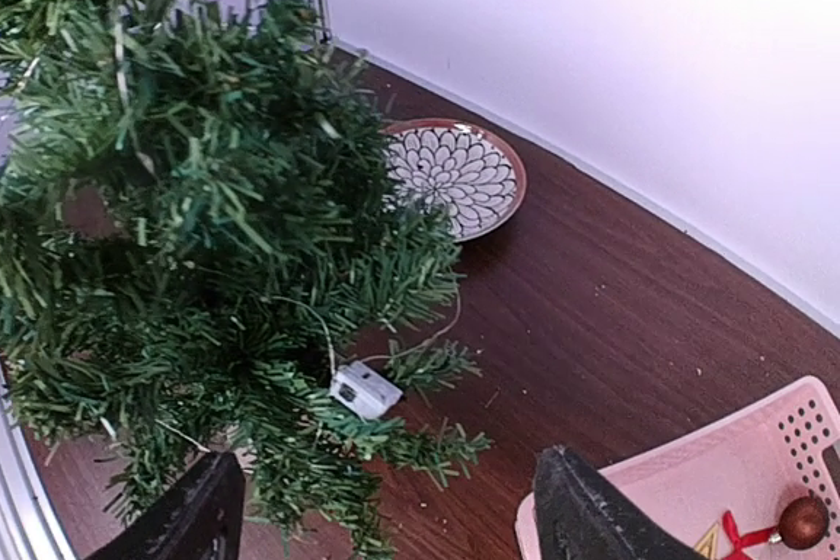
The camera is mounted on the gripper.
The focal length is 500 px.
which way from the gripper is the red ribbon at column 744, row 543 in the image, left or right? right
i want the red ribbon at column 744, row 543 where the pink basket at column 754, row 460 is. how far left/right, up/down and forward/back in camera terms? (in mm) right: 32, then up: 55, then forward: 47
